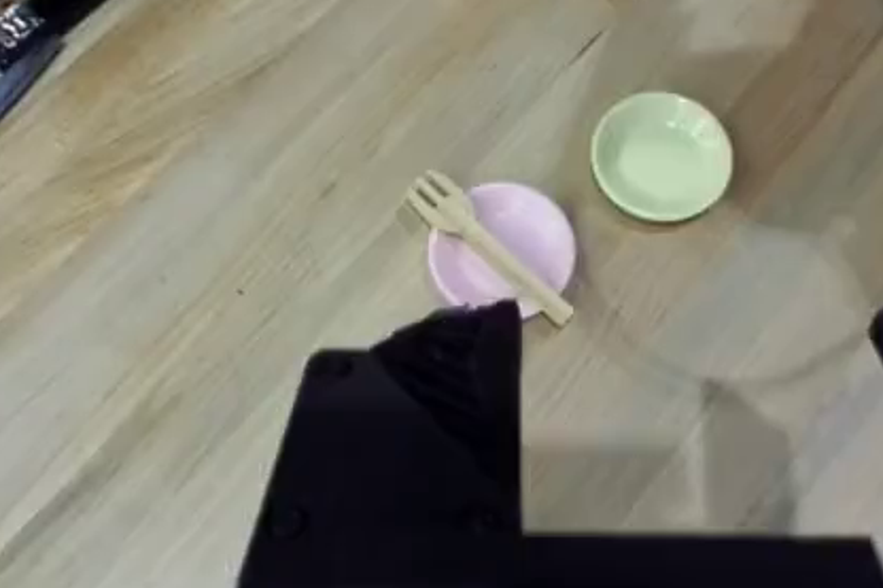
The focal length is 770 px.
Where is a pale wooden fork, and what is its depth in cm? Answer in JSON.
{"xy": [438, 198], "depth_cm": 42.2}
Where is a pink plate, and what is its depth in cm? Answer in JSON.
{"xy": [518, 213], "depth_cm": 42.6}
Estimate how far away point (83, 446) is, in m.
0.390
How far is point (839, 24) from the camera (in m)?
0.475
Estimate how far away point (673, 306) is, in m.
0.419
